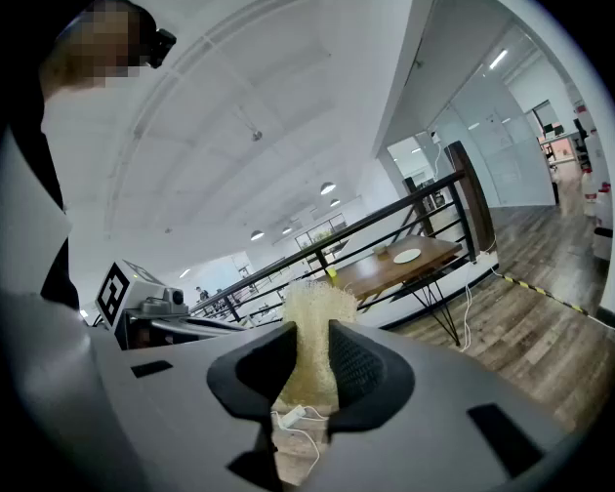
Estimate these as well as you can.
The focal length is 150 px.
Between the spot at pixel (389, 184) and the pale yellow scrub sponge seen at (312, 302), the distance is 438.2 centimetres.
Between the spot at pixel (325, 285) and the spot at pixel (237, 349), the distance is 7.9 centimetres.
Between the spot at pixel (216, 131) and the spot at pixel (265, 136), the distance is 120.3 centimetres.
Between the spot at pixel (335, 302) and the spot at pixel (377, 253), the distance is 108.4 centimetres.
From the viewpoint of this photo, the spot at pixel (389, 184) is 350.6 centimetres away.
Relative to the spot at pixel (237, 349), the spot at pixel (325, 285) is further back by 6.0 centimetres.
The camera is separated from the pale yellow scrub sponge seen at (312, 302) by 11.1 centimetres.
